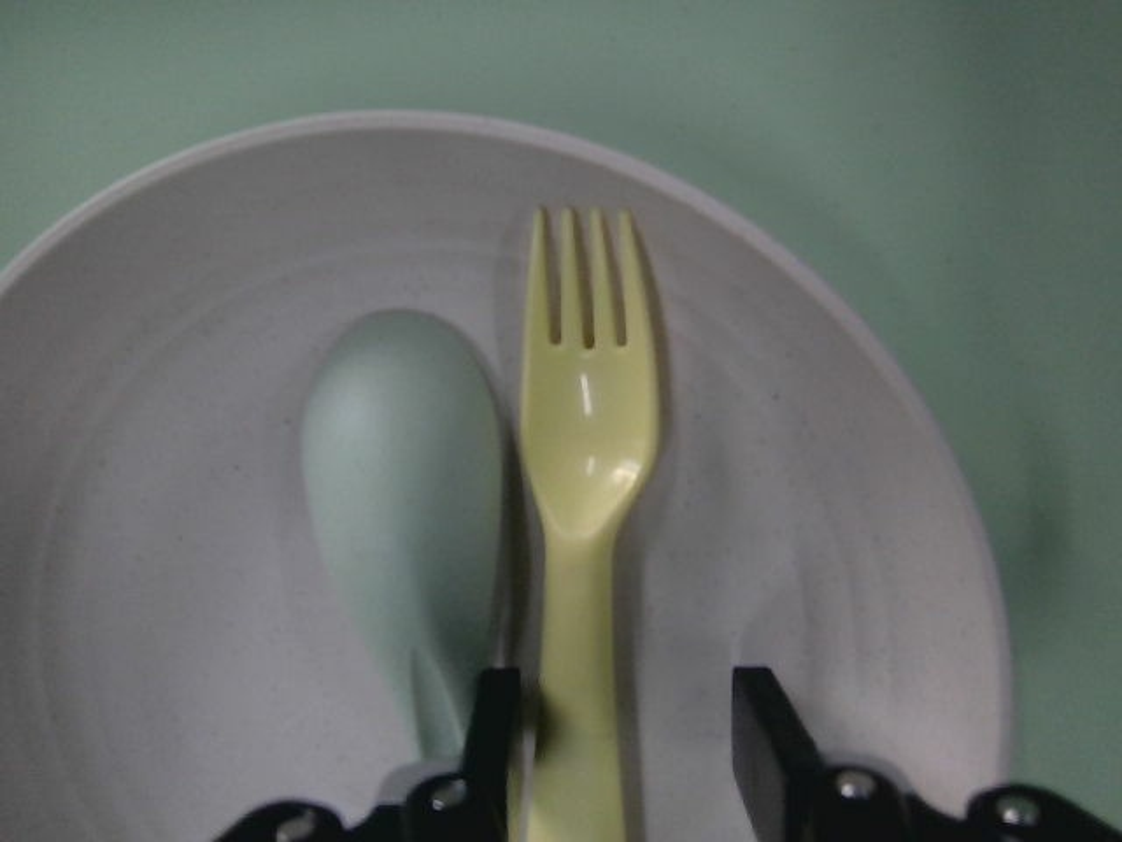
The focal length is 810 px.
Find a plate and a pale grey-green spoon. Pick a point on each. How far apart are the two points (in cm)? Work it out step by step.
Plate: at (842, 528), depth ~ 14.8 cm
Pale grey-green spoon: at (405, 476), depth ~ 14.1 cm
Difference in the image plane ~ 7.9 cm
Depth difference = 14.8 - 14.1 = 0.7 cm
Straight-line distance = sqrt(difference in the image plane**2 + depth difference**2) = sqrt(7.9**2 + 0.7**2) = 7.9 cm
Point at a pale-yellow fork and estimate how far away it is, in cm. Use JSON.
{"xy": [588, 441], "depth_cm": 14.8}
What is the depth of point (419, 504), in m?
0.14
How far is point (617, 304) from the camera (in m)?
0.14
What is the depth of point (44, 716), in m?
0.16
